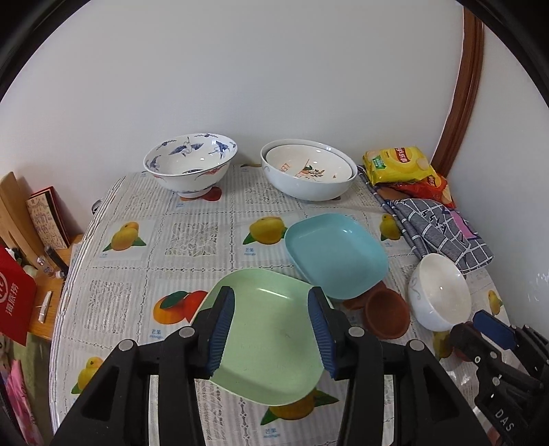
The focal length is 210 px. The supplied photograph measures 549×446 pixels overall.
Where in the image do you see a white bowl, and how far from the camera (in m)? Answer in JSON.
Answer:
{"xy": [439, 292], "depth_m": 0.257}

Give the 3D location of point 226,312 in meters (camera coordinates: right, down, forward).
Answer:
(-0.022, 0.037, 0.099)

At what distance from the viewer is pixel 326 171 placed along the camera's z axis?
0.450m

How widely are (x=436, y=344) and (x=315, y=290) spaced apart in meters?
0.277

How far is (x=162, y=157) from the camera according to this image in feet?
1.220

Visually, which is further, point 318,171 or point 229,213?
point 318,171

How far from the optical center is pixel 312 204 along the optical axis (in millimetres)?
393

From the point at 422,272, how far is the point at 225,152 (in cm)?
41.8

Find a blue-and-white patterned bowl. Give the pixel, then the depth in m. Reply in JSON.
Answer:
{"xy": [190, 165], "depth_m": 0.417}

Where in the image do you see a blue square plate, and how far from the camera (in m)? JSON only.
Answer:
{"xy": [335, 254], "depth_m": 0.311}

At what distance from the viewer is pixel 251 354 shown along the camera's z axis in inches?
7.93

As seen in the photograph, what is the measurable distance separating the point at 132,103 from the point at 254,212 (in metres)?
0.382

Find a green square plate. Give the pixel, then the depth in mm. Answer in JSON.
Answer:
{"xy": [271, 340], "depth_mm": 214}

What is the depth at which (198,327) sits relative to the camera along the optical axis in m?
0.080

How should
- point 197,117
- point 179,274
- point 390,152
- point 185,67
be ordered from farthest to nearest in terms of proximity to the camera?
point 390,152 > point 197,117 > point 185,67 > point 179,274

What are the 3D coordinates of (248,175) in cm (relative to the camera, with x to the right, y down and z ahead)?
(-4.9, -14.0, 45.0)

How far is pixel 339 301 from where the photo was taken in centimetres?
24.3

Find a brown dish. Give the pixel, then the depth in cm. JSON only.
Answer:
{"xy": [388, 314], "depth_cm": 23.3}

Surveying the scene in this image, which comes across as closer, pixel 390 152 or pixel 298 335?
pixel 298 335

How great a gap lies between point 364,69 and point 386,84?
77 millimetres

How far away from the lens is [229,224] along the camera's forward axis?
1.103 feet

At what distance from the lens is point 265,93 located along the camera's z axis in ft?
1.245

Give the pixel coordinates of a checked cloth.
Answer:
(443, 230)
